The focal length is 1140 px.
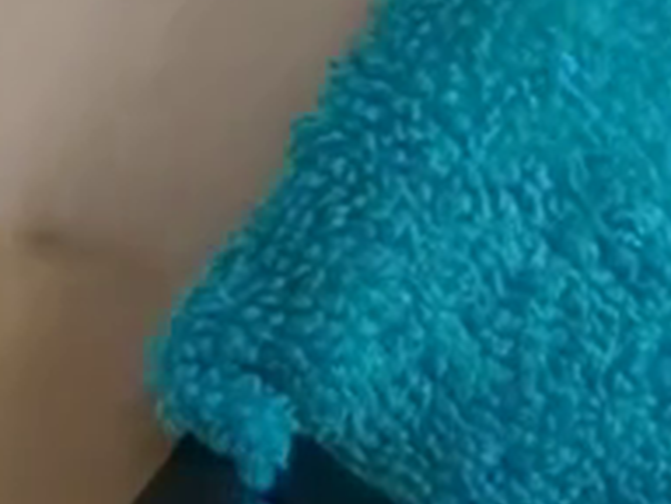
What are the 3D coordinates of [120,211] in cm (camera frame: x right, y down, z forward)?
(-2.2, -0.4, 11.2)

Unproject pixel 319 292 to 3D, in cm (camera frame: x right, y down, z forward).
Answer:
(-0.2, 0.4, 10.3)

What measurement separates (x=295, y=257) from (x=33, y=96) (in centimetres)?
3.1

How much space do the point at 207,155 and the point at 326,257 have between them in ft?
0.066

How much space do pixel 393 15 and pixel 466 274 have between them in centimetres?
2.5

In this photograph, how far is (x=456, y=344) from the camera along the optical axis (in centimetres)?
10.5

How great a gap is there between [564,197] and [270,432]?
34 mm

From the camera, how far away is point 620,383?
0.107 m

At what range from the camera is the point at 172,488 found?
0.090 meters

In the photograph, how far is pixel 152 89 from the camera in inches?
4.50

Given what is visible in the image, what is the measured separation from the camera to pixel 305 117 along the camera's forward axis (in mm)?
108

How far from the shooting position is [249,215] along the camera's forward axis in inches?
4.61

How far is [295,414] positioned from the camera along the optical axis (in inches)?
4.00

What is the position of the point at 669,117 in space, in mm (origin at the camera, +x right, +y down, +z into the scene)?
(30, -12, 110)

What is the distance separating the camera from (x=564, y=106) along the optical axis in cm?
10.8

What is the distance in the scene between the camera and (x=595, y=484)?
0.350ft
